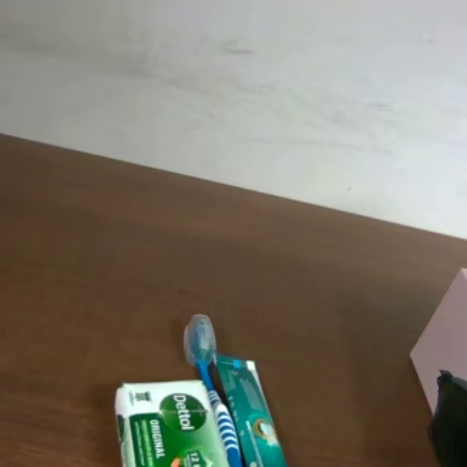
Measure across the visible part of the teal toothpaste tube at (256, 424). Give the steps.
Real span ≈ 2.2 cm
Opposite edges: (238, 431), (272, 420)
Apparent span = √((272 - 238)² + (431 - 420)²) = 36 px
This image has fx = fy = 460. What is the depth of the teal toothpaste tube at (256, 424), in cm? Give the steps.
Depth = focal length · real span / apparent span = 460 · 2.2 / 36 = 28.1 cm
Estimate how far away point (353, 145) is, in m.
0.586
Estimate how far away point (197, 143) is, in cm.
60.6
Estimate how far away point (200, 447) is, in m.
0.247
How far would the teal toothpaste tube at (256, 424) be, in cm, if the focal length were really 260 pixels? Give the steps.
Depth = focal length · real span / apparent span = 260 · 2.2 / 36 = 15.9 cm
